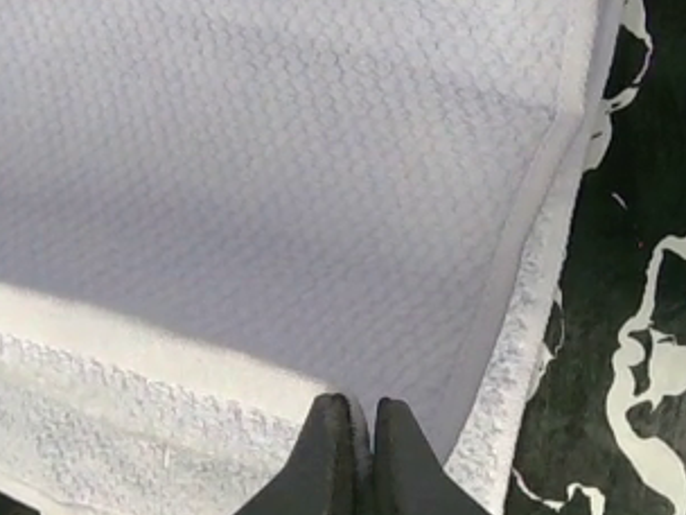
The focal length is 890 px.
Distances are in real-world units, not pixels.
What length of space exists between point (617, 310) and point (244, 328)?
0.310 ft

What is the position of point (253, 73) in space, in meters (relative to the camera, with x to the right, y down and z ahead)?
(-0.024, -0.049, 0.243)

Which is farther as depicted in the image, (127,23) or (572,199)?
(127,23)

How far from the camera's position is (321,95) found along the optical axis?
0.23 metres

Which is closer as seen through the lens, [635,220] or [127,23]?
[635,220]

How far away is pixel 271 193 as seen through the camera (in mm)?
229

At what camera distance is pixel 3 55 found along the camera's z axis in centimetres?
27.4

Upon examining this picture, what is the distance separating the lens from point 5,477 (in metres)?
0.33

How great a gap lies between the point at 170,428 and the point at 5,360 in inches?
1.71

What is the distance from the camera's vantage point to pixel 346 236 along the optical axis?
8.48 inches

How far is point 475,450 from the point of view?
9.51 inches

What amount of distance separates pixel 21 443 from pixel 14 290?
0.459ft

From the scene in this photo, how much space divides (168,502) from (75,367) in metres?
0.12

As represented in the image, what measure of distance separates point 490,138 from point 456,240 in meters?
0.03

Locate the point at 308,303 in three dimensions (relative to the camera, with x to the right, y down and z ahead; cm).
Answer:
(-0.8, 1.0, 19.8)

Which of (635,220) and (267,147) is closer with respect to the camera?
(635,220)

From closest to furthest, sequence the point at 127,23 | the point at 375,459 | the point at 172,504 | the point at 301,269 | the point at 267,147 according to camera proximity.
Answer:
the point at 375,459 < the point at 301,269 < the point at 267,147 < the point at 127,23 < the point at 172,504

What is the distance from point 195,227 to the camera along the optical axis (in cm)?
22.5

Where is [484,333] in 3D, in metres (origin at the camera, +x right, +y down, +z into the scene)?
(0.030, 0.016, 0.188)

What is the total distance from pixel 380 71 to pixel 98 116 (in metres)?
0.08

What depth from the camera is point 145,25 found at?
0.845 ft

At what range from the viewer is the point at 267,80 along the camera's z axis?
241 millimetres

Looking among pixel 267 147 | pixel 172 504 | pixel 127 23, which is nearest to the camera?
pixel 267 147
